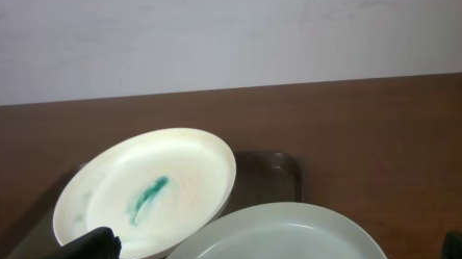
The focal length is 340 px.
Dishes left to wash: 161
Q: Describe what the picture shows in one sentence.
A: Two round, pale dishes, one with a green smear, sit with a dark tray on a brown wooden surface in front of a plain light wall.
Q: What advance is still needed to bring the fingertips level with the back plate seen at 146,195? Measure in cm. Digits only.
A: 23.0
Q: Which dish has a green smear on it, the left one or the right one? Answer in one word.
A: Left
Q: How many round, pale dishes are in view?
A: Two
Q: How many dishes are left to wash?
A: 161 dishes
